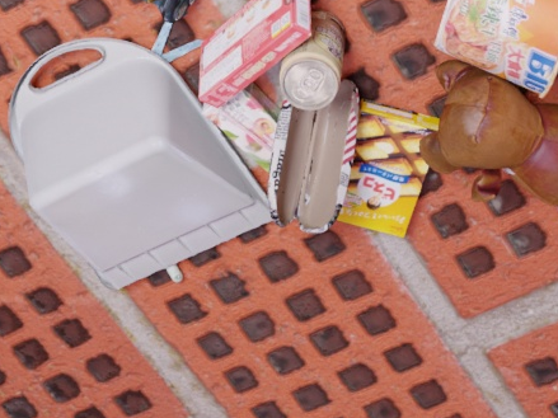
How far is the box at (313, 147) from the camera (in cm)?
116.8
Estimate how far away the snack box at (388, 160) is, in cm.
123.6
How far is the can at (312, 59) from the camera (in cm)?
114.3
